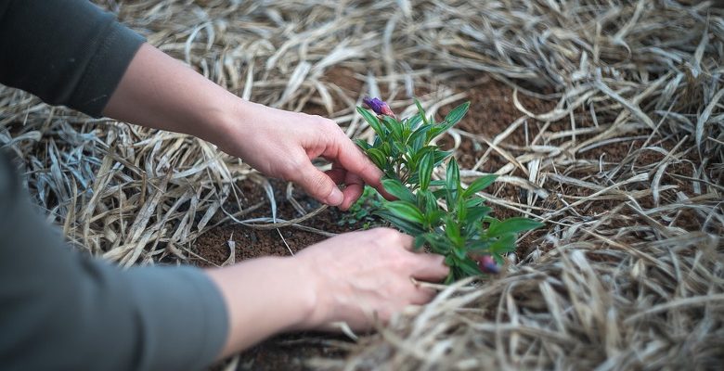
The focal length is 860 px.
Q1. which one is more distant pixel <268, 82> or the small seedling near <436, 198>
A1. Pixel <268, 82> is deeper.

Q2. Between pixel <721, 318> and pixel <28, 314>, which is at greater depth?
A2. Pixel <721, 318> is deeper.

Q3. Tell me if pixel <265, 309> is nearer to the camera than 86 cm. Return a boolean.
A3. true

Q4. How far off is pixel <721, 318> from the small seedling near <436, 198>, in centimetres?
A4. approx 27.0 cm

